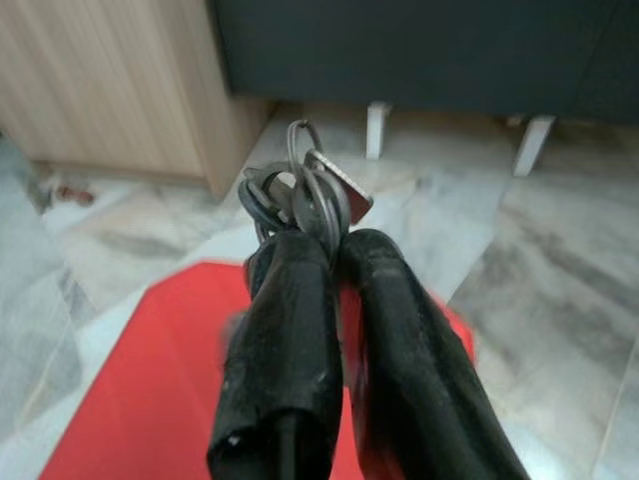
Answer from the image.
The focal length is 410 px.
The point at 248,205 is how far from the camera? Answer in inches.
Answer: 4.3in
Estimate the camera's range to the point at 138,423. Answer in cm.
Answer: 26.0cm
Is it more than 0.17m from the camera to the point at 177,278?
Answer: yes
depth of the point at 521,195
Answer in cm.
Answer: 100.1cm
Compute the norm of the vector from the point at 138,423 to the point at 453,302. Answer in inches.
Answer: 26.6in
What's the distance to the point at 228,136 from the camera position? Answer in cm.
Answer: 101.2cm
